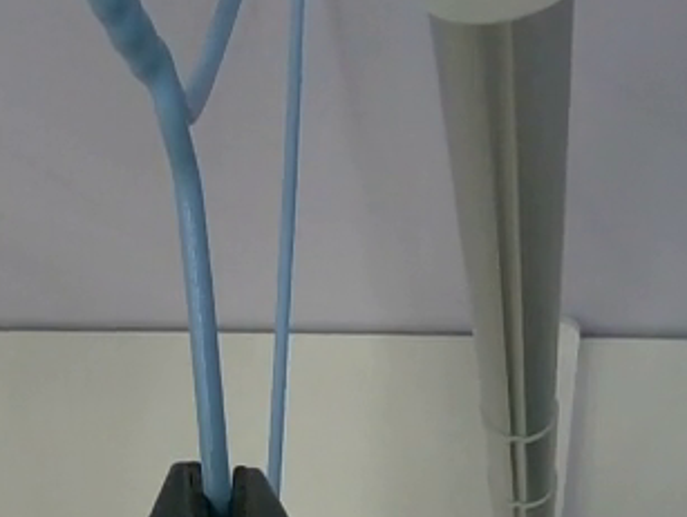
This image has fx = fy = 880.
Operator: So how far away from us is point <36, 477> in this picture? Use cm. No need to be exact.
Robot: 61 centimeters
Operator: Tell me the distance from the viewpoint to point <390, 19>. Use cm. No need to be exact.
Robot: 39 centimeters
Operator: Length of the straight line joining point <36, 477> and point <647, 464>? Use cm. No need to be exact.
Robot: 42 centimeters
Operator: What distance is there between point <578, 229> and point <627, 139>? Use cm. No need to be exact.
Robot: 8 centimeters
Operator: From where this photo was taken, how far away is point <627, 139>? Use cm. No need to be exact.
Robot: 44 centimeters
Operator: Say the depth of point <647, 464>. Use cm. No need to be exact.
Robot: 56 centimeters
